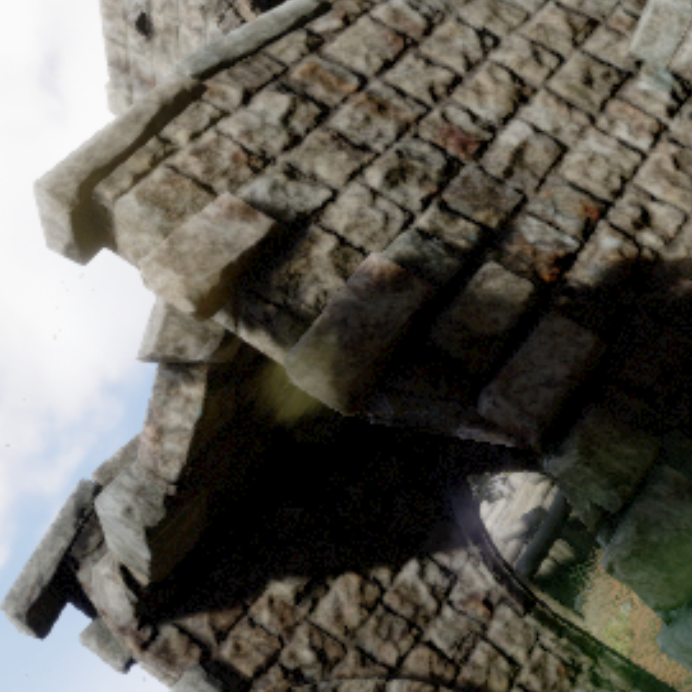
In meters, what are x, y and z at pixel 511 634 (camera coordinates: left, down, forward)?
(-1.36, 2.37, 6.41)

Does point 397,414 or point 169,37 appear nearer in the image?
point 397,414

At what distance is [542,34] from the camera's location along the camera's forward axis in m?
5.86

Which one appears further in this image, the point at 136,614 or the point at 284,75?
the point at 136,614

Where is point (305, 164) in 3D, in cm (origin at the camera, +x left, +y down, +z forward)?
(22, -98, 470)

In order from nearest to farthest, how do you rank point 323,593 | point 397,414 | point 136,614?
point 397,414
point 136,614
point 323,593

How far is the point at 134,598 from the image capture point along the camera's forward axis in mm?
5797

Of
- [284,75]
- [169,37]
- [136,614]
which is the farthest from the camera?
[169,37]

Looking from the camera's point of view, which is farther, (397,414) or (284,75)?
(284,75)

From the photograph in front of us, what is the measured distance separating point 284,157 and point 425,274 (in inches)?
44.4

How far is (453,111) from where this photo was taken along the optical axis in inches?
204

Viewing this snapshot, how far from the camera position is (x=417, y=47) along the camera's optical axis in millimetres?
5545

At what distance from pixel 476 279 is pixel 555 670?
3.74 meters

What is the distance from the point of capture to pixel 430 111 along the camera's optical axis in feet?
16.9

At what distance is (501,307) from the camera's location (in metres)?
4.09

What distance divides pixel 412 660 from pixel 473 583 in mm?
867

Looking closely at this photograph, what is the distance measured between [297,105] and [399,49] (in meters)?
0.94

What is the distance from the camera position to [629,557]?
3304 mm

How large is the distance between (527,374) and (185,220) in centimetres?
190

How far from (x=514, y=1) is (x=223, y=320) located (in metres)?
3.40

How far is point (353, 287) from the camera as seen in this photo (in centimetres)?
399

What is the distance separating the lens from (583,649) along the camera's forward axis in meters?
6.33

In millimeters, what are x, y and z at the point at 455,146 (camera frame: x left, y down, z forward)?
(-659, -1153, 4981)
